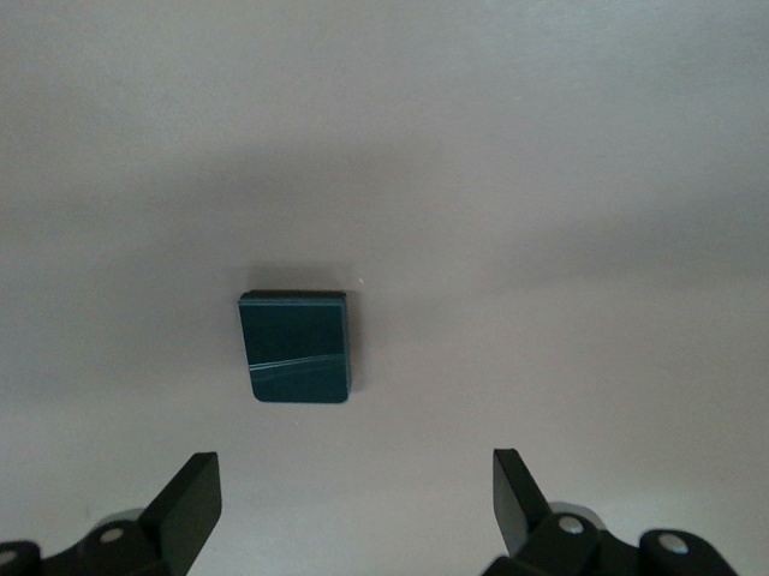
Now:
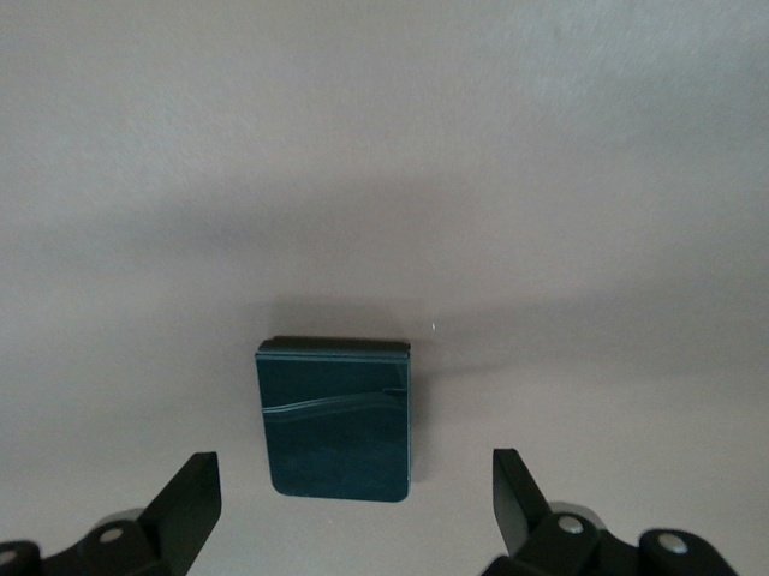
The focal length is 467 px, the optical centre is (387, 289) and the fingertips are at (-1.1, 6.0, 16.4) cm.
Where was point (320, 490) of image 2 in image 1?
[289, 397]
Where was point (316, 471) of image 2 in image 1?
[284, 382]
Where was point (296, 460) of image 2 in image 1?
[269, 375]
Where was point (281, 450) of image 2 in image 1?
[259, 369]
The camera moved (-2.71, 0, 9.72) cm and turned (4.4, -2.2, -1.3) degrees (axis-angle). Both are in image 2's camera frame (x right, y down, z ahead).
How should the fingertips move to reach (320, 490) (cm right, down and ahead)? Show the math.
Match in image 1: (289, 397)
Lens distortion: small
Corrected for the turn = (289, 397) rotated by (-4.4, 2.2, 1.3) degrees = (303, 432)
Parallax in y = 432 - 490 = -58 px
Pixels from centre = 432 - 289 = 143 px
Depth = (focal length * move down - pixels from centre * move ahead) / parallax = (467 * 0 - 143 * 9.72) / (-58) = (0 - 1389.96) / (-58) = -1389.96 / (-58) = 24.0 cm
Right of the camera = (x - centre x) * depth / focal length = (320 - 387) * 24.0 / 467 = -3.4 cm
Down from the camera = (y - centre y) * depth / focal length = (490 - 289) * 24.0 / 467 = 10.3 cm
From the fingertips = (right, down, depth) - fingertips = (-3.4, 10.3, 24.0) - (-1.1, 6.0, 16.4) = (-2.3, 4.3, 7.6) cm
Would the fingertips close on that exact spot? no
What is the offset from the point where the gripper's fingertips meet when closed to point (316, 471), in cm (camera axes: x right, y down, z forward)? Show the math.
Match in image 1: (284, 382)
Lens distortion: small
Corrected for the turn = (284, 382) rotated by (-4.4, 2.2, 1.3) degrees = (298, 417)
Parallax in y = 417 - 471 = -54 px
Pixels from centre = 417 - 289 = 128 px
Depth = (focal length * move down - pixels from centre * move ahead) / parallax = (467 * 0 - 128 * 9.72) / (-54) = (0 - 1244.16) / (-54) = -1244.16 / (-54) = 23.0 cm
Right of the camera = (x - centre x) * depth / focal length = (316 - 387) * 23.0 / 467 = -3.5 cm
Down from the camera = (y - centre y) * depth / focal length = (471 - 289) * 23.0 / 467 = 9.0 cm
From the fingertips = (right, down, depth) - fingertips = (-3.5, 9.0, 23.0) - (-1.1, 6.0, 16.4) = (-2.4, 3.0, 6.6) cm
Would the fingertips close on that exact spot? no
